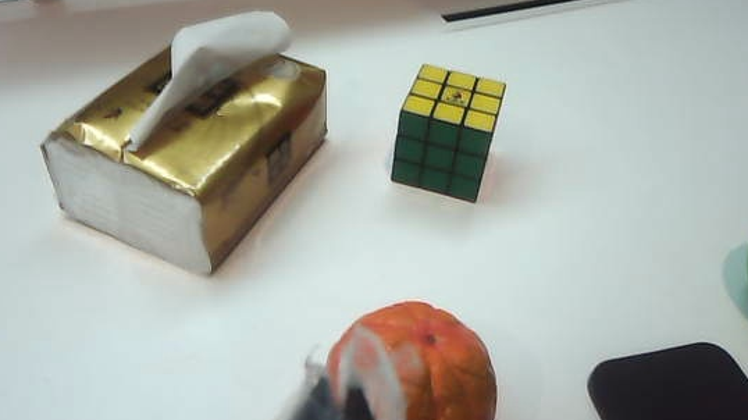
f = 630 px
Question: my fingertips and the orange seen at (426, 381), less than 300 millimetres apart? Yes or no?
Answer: yes

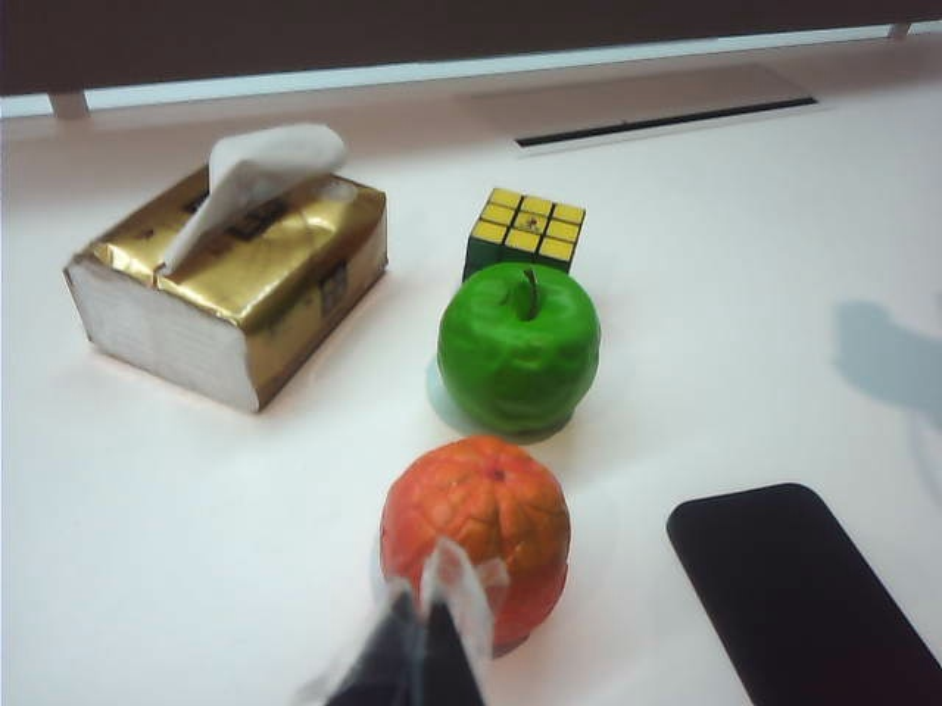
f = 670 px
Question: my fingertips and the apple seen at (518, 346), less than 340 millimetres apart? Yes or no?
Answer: yes

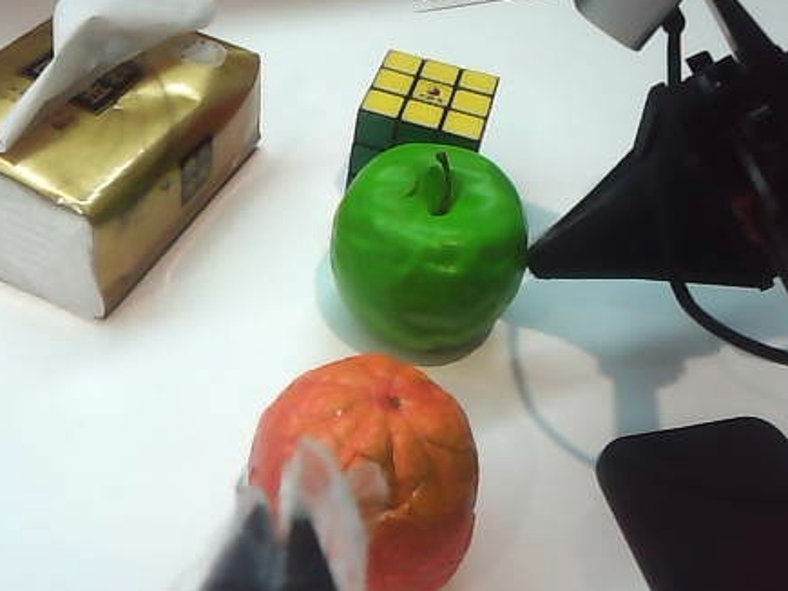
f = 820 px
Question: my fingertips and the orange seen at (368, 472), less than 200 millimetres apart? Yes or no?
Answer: yes

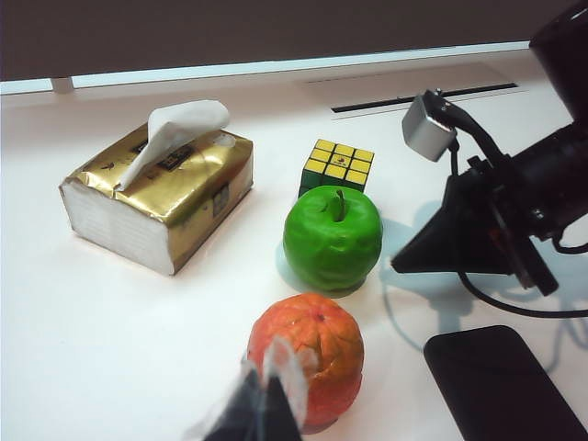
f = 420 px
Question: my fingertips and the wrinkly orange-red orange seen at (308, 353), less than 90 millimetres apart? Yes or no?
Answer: no

